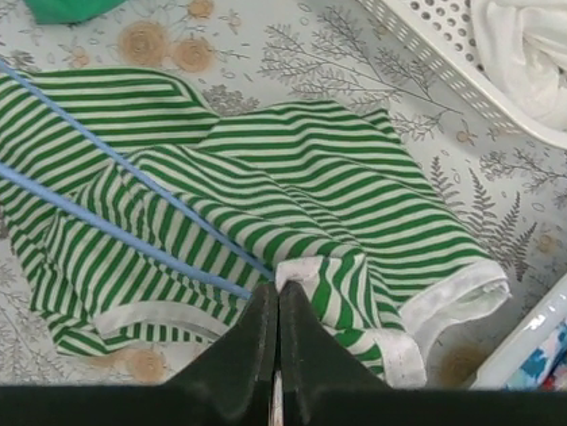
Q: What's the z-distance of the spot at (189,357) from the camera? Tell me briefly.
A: Looking through the camera, the spot at (189,357) is about 417mm away.
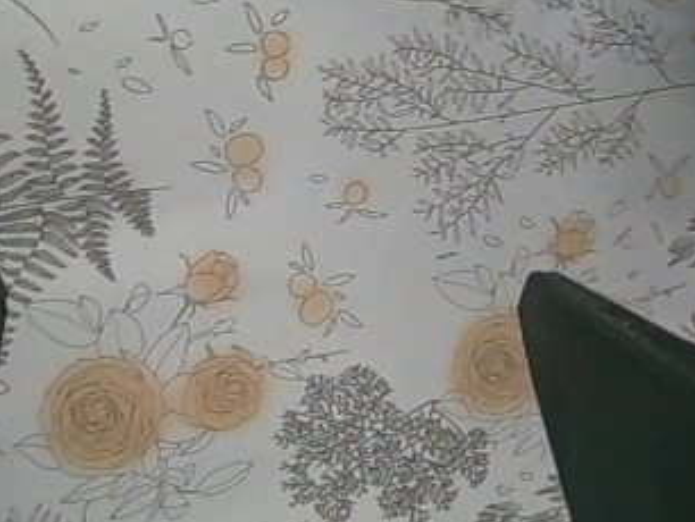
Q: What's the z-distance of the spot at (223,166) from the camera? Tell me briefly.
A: Looking through the camera, the spot at (223,166) is about 292mm away.
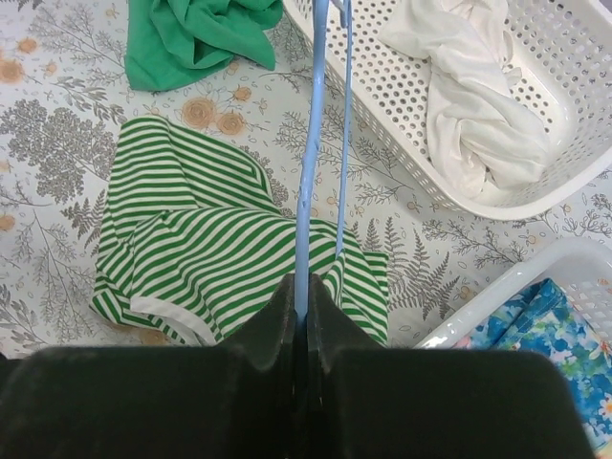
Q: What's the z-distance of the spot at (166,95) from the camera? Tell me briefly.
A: Looking through the camera, the spot at (166,95) is about 441mm away.
